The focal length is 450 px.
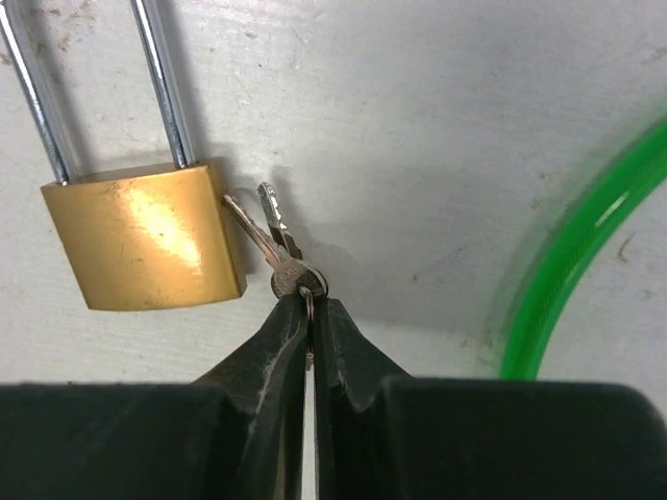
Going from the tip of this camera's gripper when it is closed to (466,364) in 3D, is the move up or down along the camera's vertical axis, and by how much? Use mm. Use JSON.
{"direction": "down", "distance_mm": 24}

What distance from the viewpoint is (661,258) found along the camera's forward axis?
0.15 m

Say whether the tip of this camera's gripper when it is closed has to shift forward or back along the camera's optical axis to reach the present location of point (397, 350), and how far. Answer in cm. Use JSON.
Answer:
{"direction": "forward", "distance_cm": 2.0}

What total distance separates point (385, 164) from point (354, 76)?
27 mm

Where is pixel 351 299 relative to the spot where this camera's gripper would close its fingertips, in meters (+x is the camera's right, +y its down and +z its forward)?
(0.014, 0.000, 0.012)

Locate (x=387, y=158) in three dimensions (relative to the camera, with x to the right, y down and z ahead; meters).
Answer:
(0.016, -0.028, 0.138)

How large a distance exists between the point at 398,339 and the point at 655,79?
4.33 inches

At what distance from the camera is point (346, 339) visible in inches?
4.03

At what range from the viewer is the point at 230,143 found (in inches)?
5.49

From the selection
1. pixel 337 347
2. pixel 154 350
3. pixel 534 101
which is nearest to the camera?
pixel 337 347

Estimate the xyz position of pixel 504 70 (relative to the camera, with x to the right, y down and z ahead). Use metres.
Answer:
(0.047, -0.050, 0.125)

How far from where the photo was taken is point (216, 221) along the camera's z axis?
0.14m

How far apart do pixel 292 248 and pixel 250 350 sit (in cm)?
5.8

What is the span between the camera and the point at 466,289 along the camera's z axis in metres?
0.16

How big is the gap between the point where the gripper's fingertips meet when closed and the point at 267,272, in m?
0.02

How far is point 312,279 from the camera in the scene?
146 millimetres

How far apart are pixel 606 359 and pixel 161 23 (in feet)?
0.60

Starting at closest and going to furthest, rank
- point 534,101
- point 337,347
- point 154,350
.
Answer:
point 337,347, point 534,101, point 154,350

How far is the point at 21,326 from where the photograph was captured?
0.18 metres

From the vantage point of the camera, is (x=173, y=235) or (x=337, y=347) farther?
(x=173, y=235)

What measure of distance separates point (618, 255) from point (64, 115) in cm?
18.2

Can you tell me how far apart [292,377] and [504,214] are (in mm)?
88

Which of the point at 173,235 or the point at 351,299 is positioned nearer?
the point at 173,235

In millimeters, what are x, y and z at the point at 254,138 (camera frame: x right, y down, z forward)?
(-24, -34, 138)

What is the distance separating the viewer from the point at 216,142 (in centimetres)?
14.0

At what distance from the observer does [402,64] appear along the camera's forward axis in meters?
0.13

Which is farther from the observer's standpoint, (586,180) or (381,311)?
(381,311)
